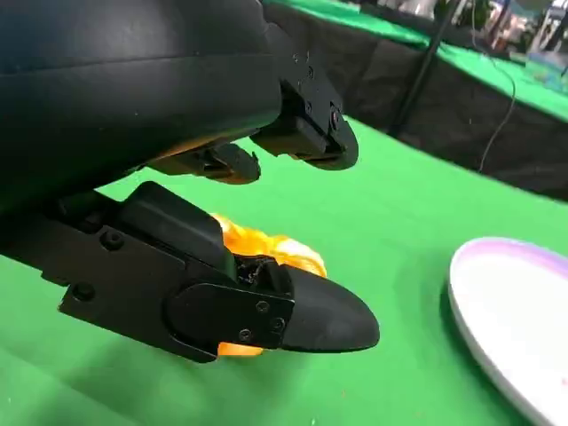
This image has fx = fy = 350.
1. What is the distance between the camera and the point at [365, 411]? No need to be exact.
7 inches
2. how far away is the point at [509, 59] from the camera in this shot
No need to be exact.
43 inches
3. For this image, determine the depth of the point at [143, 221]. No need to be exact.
3 inches
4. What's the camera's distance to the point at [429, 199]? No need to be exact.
16 inches
